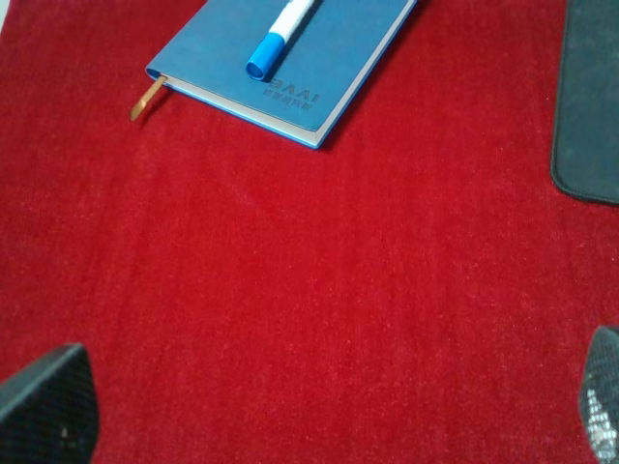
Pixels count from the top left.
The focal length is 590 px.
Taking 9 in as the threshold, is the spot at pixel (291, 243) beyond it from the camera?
Yes.
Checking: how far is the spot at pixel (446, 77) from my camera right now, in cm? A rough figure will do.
49 cm.
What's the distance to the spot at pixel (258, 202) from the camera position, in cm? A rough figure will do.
44 cm.
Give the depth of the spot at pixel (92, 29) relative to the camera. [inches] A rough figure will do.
21 in.
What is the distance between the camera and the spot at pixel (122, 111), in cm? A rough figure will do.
49 cm.
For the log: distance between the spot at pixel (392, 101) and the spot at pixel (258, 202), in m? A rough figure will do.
0.14 m.
